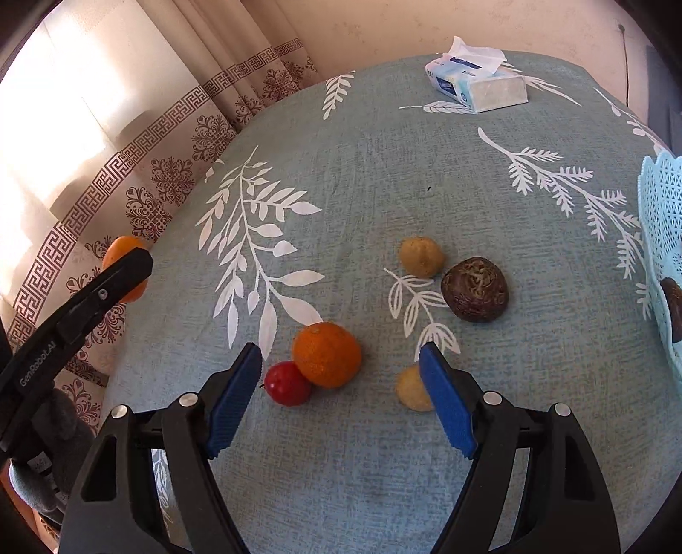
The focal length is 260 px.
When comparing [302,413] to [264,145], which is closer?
[302,413]

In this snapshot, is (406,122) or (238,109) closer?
(406,122)

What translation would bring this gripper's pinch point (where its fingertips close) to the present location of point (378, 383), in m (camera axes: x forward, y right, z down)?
(0.015, 0.023, 0.024)

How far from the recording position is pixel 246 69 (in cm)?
57.4

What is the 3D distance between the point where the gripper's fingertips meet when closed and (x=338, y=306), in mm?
58

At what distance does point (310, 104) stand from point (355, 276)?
0.409 meters

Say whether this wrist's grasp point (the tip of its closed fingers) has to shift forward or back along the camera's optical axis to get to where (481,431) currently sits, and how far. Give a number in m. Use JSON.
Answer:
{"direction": "back", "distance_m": 0.069}

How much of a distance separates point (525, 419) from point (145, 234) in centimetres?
55.8

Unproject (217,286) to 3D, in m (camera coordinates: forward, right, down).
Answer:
(0.257, -0.128, 0.007)

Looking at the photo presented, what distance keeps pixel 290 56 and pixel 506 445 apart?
3.949 ft

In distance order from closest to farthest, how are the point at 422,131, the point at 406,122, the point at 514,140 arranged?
the point at 514,140 → the point at 422,131 → the point at 406,122

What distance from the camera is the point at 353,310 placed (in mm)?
178

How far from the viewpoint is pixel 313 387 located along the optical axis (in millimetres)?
157

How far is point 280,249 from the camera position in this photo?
241mm

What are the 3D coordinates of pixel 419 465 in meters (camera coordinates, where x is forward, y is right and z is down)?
(0.107, 0.042, 0.097)

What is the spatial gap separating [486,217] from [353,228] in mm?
109

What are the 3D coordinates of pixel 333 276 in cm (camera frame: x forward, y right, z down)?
(20.1, -0.4, -0.3)

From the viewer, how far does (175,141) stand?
0.457 meters

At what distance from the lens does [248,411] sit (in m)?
0.165

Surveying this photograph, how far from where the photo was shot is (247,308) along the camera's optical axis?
221 mm

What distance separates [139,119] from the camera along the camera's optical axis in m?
0.366

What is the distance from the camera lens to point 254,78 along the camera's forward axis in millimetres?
608

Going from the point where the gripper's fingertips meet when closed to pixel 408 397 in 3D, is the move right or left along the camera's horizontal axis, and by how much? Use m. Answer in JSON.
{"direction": "right", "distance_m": 0.034}

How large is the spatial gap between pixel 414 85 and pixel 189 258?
1.403 feet

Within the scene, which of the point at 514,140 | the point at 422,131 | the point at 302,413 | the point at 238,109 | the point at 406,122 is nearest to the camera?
the point at 302,413

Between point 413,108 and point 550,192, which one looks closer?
point 550,192

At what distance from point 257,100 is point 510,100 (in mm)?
624
